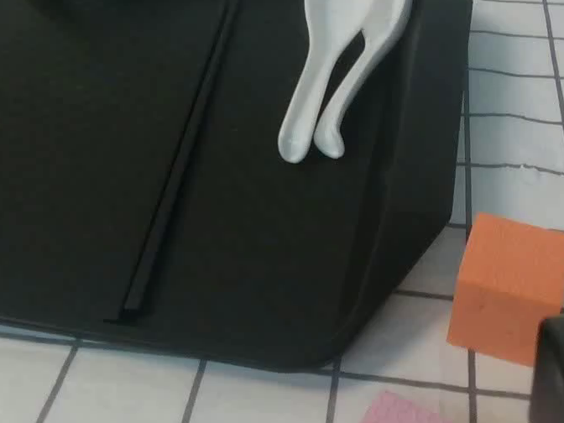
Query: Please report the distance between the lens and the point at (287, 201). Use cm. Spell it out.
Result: Thirty-two centimetres.
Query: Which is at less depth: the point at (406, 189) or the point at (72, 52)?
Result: The point at (406, 189).
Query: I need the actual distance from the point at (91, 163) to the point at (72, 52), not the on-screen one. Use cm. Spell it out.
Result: Nine centimetres.
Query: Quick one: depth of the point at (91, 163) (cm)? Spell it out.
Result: Thirty-four centimetres.
